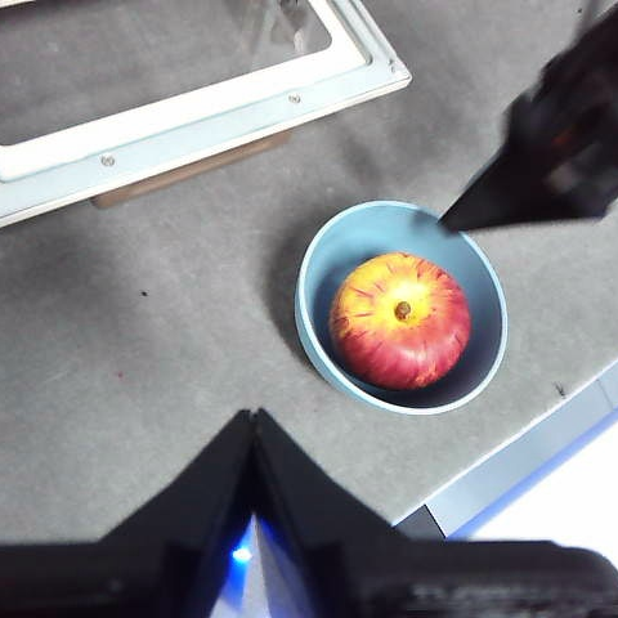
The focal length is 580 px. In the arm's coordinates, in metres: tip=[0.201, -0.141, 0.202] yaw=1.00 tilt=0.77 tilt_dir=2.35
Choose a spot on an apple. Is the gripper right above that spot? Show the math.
Apple: at (401, 316)
Where the gripper would land: (178, 497)
Gap right in the image ≈ 0.111 m
Gap up in the image ≈ 0.089 m
Image right, in the arm's axes = (cos(yaw), sin(yaw)) = (cos(1.00), sin(1.00)) = (0.540, 0.841)
Image up, in the arm's axes = (-sin(yaw), cos(yaw)) = (-0.841, 0.540)
Move = gap right × image right + gap up × image up = 0.111 × (0.540, 0.841) + 0.089 × (-0.841, 0.540) = (-0.015, 0.141) m
Goal = tip + move = (0.201, -0.141) + (-0.015, 0.141) = (0.186, 0.000) m
Distance to move = √((-0.015)² + 0.141²) = 0.142 m
Lined up (within 0.02 m)? 0.142 ≥ 0.02, so no
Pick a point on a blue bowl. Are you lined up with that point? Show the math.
Blue bowl: at (375, 228)
Where the gripper would land: (178, 497)
Gap right in the image ≈ 0.107 m
Gap up in the image ≈ 0.150 m
Image right, in the arm's axes = (cos(yaw), sin(yaw)) = (cos(1.00), sin(1.00)) = (0.540, 0.841)
Image up, in the arm's axes = (-sin(yaw), cos(yaw)) = (-0.841, 0.540)
Move = gap right × image right + gap up × image up = 0.107 × (0.540, 0.841) + 0.150 × (-0.841, 0.540) = (-0.068, 0.171) m
Goal = tip + move = (0.201, -0.141) + (-0.068, 0.171) = (0.133, 0.030) m
Distance to move = √((-0.068)² + 0.171²) = 0.184 m
Lined up (within 0.02 m)? 0.184 ≥ 0.02, so no
